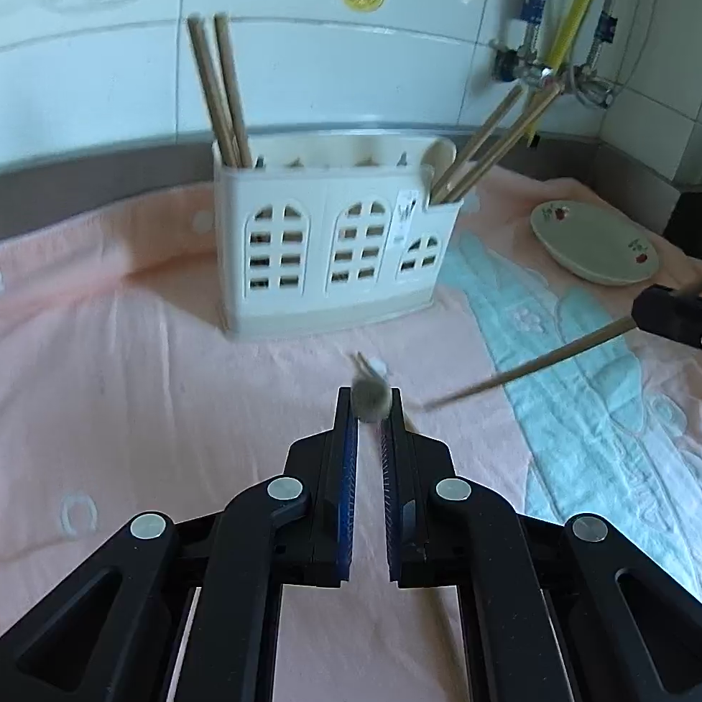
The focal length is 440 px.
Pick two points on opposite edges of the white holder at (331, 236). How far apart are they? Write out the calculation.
Physical span ≈ 15.5 cm
Edge pixels: (332, 136), (346, 327)
Span in pixels = √((346 − 332)² + (327 − 136)²) = 192 px
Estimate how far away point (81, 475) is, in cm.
21.6
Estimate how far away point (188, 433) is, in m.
0.262
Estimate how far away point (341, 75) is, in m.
0.412
